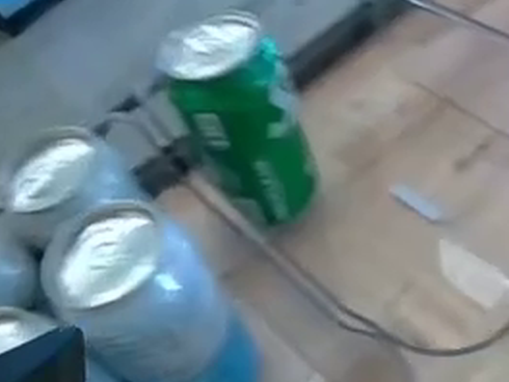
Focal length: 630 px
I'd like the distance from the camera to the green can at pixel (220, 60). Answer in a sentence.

I'd say 324 mm.

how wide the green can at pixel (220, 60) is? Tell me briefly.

64 mm, roughly.

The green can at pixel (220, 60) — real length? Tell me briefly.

130 mm or so.

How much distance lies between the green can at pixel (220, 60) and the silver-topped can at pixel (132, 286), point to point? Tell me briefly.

roughly 138 mm

